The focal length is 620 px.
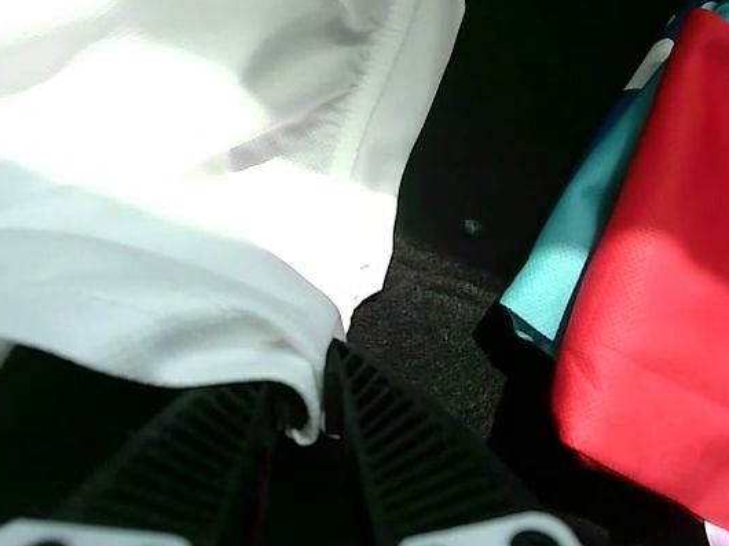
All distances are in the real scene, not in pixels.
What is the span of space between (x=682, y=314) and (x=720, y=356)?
19 mm

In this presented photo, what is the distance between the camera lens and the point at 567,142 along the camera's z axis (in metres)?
0.251

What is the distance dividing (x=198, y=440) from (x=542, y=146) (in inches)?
7.65

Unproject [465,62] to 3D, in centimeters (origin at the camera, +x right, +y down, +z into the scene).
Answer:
(3.9, -8.1, 24.1)

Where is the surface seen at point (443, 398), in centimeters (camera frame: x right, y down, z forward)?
(3.1, 4.9, 25.0)

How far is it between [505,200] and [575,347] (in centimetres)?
7.0

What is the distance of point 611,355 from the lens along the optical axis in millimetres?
200

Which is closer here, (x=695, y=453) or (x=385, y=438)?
(x=385, y=438)

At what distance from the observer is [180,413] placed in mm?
104

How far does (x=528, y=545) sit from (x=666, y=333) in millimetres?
145

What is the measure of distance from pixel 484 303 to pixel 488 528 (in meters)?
0.172

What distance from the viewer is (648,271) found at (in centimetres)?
20.6

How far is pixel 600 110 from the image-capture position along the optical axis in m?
0.253

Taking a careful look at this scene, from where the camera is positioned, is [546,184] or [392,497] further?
[546,184]

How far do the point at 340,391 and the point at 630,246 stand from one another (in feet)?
0.428

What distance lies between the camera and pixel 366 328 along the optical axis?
24.1 centimetres

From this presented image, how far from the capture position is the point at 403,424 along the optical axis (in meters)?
0.107

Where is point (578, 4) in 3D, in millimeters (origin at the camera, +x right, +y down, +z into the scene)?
(84, -106, 250)

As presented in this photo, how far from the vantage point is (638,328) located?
0.202 meters

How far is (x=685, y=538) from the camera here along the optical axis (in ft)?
0.894
